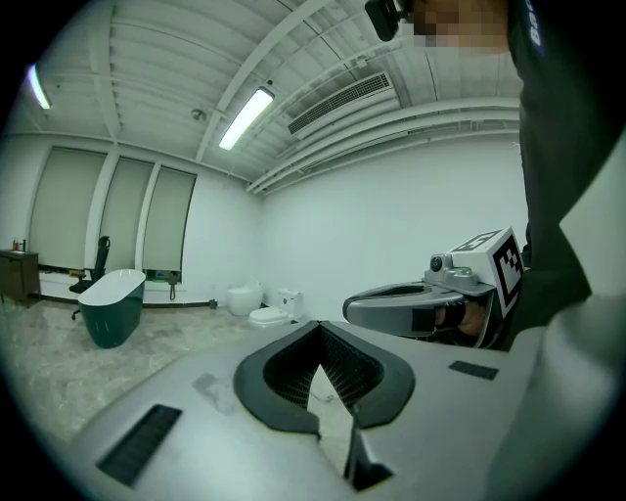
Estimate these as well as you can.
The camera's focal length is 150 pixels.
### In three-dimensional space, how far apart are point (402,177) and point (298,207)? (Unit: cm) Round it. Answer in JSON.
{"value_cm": 168}

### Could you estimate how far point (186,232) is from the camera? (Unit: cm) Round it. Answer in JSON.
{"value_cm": 225}

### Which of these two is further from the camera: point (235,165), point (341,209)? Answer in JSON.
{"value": "point (235,165)"}

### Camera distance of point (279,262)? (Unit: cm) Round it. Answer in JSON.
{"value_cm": 268}

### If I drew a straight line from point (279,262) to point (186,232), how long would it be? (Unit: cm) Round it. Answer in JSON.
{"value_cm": 190}

